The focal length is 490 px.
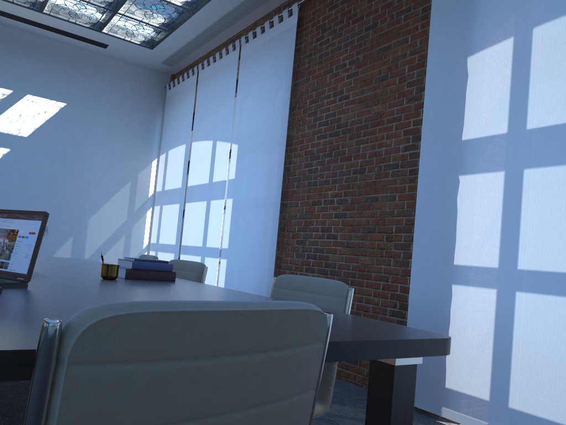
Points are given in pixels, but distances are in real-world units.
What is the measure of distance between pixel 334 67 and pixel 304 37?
718 millimetres

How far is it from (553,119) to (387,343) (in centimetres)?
232

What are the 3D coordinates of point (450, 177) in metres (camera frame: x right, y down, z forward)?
(1.19, -0.39, 3.47)

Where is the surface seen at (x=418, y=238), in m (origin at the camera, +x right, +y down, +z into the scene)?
(1.01, 0.05, 3.65)

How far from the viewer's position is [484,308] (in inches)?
124

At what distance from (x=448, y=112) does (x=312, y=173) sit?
1.66m

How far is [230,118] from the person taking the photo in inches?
250

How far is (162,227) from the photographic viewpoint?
25.8 ft

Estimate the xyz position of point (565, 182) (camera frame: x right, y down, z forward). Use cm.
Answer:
(163, -29, 282)

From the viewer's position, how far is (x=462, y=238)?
10.9 ft

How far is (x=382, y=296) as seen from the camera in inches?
157

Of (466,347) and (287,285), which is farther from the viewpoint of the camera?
(466,347)

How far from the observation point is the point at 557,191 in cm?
285

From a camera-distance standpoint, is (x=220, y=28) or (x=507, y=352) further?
(x=220, y=28)

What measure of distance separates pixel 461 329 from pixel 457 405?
500 mm

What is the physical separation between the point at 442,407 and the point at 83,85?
701cm

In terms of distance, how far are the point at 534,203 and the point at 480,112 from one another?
0.76 metres

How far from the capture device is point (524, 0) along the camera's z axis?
3.15 m

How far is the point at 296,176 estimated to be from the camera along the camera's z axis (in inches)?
202

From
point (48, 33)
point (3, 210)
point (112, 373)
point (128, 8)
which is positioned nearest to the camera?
point (112, 373)

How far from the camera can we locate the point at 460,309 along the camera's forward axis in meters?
3.29

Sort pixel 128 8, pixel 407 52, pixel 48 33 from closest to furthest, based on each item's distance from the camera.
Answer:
pixel 407 52, pixel 128 8, pixel 48 33

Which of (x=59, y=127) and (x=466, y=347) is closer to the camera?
(x=466, y=347)
